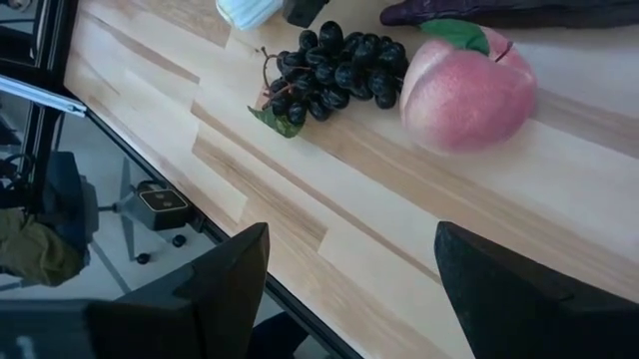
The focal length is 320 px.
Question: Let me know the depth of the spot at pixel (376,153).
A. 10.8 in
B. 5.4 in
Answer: A.

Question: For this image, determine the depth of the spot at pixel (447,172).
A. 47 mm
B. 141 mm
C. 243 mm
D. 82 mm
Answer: C.

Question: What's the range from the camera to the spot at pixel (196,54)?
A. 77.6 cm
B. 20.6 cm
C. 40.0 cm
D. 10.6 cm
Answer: C.

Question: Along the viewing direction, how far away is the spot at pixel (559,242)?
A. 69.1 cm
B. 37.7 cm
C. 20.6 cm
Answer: C.

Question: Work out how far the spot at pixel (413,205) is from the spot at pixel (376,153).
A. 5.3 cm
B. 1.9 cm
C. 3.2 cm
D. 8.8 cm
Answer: A.

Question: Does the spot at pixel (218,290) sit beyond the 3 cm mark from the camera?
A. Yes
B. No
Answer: A.

